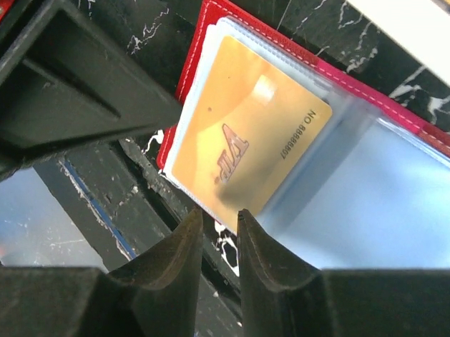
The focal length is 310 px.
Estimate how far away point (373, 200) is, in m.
0.119
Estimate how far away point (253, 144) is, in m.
0.140
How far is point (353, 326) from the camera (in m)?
0.029
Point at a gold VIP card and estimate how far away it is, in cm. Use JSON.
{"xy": [259, 119], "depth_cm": 13.3}
